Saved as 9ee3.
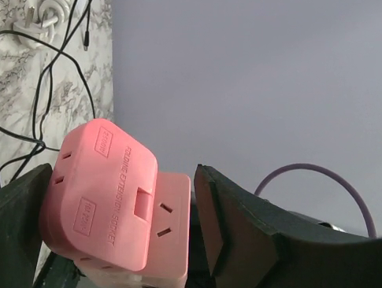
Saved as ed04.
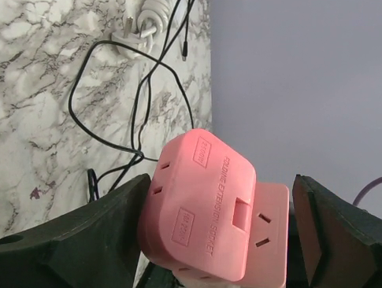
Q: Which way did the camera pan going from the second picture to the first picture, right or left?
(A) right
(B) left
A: A
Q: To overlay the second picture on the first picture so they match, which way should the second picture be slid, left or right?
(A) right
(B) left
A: B
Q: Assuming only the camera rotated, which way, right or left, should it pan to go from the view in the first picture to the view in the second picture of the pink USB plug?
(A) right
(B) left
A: B
